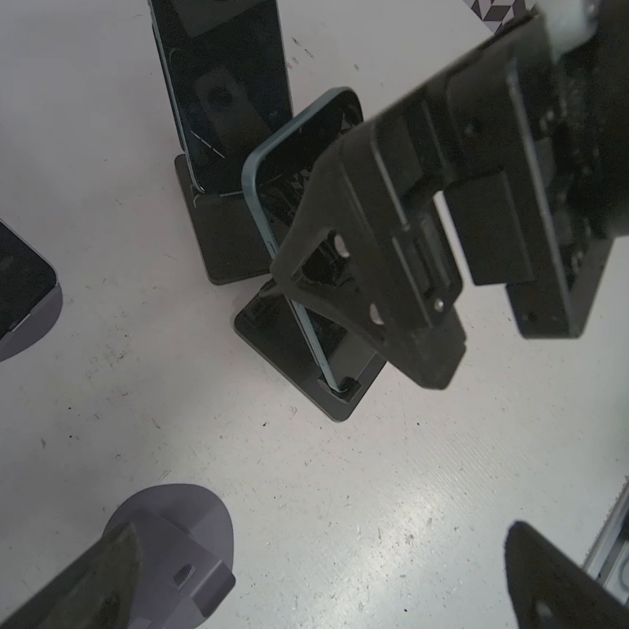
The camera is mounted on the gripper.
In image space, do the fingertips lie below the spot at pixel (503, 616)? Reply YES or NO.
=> NO
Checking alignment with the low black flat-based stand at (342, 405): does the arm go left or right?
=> Right
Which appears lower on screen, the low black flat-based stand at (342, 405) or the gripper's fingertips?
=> The gripper's fingertips
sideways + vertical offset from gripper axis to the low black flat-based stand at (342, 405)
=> 0.028 meters to the right; 0.096 meters down
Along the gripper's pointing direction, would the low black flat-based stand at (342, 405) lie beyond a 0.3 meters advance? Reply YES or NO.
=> NO
